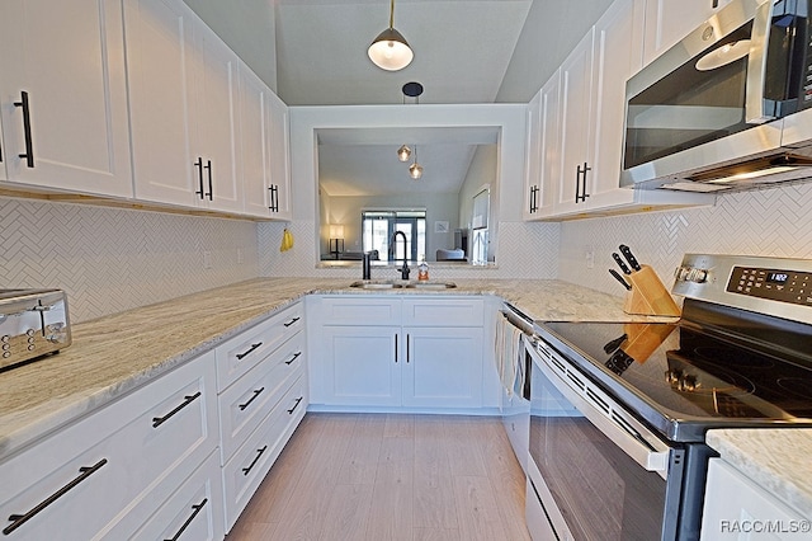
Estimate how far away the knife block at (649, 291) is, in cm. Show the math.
Edges: (624, 309), (680, 309)
Real size ≈ 24.4 cm
Size in pixels = 680 - 624 = 56 px
Focal length ≈ 370 px
Distance from the camera = focal length * real size / size in pixels = 370 * 24.4 / 56 = 161.2 cm
